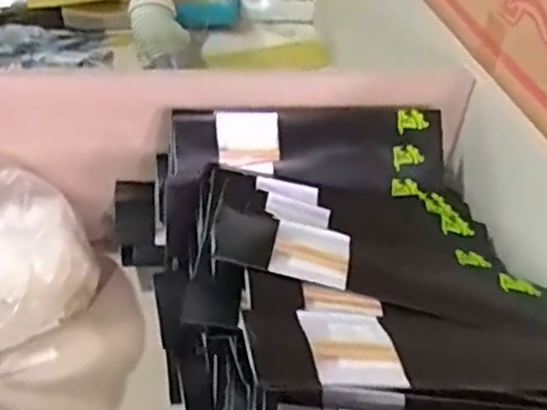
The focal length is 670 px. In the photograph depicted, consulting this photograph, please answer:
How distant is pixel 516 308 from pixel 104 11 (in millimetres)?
839

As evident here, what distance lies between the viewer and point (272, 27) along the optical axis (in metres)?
1.189

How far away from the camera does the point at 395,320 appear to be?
49.7cm

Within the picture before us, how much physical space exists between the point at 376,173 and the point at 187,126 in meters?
0.192

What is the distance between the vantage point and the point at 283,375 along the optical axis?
1.532ft

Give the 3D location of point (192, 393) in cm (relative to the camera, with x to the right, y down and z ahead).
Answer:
(-7.1, 16.4, 57.3)

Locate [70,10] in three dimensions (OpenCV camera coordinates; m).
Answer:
(-0.329, -0.314, 1.082)

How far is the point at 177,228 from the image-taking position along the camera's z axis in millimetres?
631

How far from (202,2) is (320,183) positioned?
61.6 cm

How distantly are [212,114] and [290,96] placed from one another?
0.108 m

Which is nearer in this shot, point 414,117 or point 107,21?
point 414,117

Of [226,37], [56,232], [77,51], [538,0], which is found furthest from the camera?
[226,37]

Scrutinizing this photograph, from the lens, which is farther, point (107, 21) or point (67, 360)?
point (107, 21)

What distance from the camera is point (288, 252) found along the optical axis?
1.731ft

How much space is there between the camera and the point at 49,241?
56.8 centimetres

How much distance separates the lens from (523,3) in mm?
661

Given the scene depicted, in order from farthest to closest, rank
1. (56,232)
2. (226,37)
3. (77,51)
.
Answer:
(226,37), (77,51), (56,232)

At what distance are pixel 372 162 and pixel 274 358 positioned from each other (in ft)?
0.885

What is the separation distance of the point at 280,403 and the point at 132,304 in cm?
27.1

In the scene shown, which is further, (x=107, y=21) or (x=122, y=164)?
(x=107, y=21)

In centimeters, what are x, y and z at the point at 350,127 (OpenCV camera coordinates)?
(7.7, -7.7, 67.8)

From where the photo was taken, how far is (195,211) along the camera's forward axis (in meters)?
0.631

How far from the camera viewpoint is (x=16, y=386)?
0.579 metres
